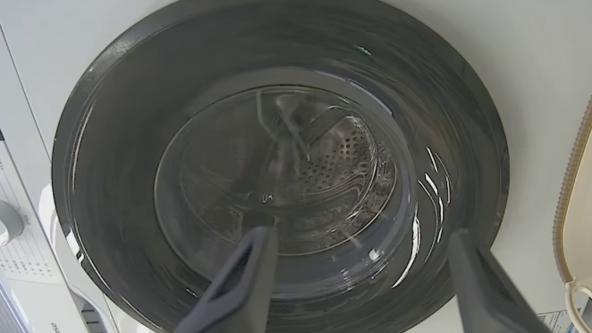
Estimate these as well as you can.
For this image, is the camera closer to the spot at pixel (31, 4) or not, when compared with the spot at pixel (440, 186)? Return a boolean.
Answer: True
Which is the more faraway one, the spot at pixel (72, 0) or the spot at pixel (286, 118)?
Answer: The spot at pixel (286, 118) is further.
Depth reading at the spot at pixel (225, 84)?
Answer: Its depth is about 0.411 m.
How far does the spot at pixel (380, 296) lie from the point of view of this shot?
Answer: Approximately 0.540 m.
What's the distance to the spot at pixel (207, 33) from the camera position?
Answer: About 0.358 m from the camera.
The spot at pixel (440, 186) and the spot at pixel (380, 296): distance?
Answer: My estimate is 0.171 m.
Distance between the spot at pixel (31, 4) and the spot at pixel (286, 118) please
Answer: My estimate is 0.242 m.
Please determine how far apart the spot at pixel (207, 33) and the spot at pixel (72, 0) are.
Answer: Just about 0.120 m.
